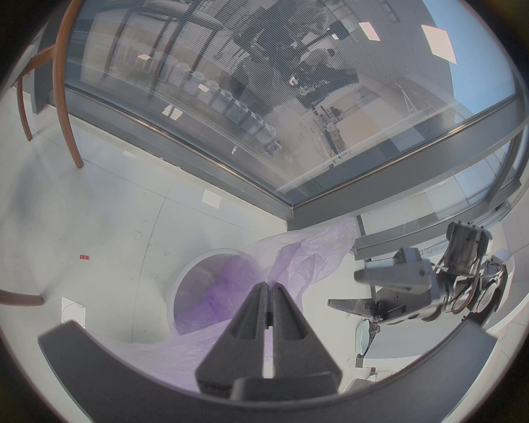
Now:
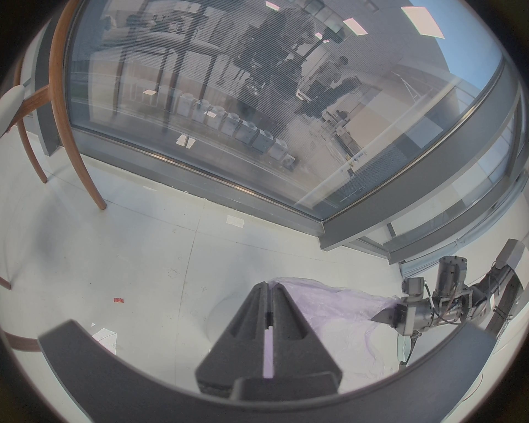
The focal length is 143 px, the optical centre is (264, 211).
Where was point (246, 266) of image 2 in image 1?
[210, 238]
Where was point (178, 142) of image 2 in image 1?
[164, 111]
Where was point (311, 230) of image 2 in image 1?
[280, 213]
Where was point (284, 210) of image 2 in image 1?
[256, 190]
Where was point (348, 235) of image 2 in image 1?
[317, 222]
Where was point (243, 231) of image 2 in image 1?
[212, 204]
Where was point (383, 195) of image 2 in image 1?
[353, 190]
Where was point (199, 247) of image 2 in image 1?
[167, 213]
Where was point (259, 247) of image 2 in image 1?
[226, 221]
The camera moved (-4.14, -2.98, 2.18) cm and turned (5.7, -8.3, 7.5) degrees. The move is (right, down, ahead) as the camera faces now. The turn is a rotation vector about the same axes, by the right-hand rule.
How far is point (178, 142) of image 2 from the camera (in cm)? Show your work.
In image 1: (164, 111)
Lens distortion: too large to triangulate
Depth ≈ 42.6 cm
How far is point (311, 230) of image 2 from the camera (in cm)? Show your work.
In image 1: (280, 213)
Lens distortion: small
With the camera's turn undone = (280, 213) rotated by (-5.7, 8.3, -7.5) degrees = (303, 224)
Shift in x = 303 - 311 = -8 px, too small to triangulate
Depth ≈ 74.5 cm
